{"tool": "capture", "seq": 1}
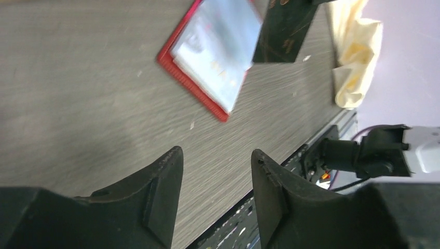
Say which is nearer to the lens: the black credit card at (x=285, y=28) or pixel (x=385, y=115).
The black credit card at (x=285, y=28)
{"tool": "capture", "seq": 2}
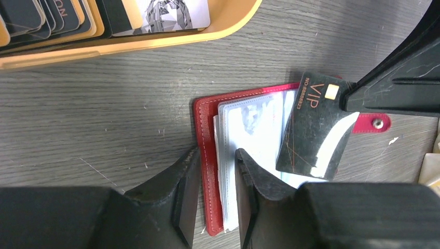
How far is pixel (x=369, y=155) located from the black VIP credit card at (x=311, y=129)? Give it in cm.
Around 16.4 centimetres
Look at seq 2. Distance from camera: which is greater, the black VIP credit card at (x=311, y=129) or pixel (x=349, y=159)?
Pixel (x=349, y=159)
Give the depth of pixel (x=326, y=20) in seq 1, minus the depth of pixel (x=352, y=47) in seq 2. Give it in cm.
28.6 centimetres
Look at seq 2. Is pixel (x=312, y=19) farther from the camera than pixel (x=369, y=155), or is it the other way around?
Pixel (x=369, y=155)
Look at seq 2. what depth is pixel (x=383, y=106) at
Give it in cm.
Around 16.7 centimetres
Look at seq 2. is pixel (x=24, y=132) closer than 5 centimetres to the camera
Nope
